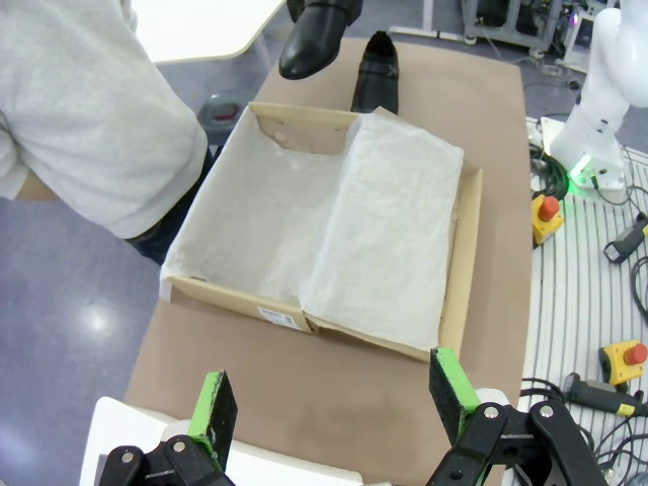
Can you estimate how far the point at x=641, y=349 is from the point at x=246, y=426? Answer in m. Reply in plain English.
From the point at x=246, y=426 to the point at x=641, y=349 it is 0.679 m.
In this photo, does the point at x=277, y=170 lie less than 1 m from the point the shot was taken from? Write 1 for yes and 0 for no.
1
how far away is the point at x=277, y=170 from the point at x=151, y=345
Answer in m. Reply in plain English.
A string stretched from the point at x=151, y=345 to the point at x=277, y=170 would measure 0.390 m.
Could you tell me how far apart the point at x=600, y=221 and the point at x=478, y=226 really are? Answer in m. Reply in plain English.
The distance from the point at x=600, y=221 to the point at x=478, y=226 is 0.360 m.
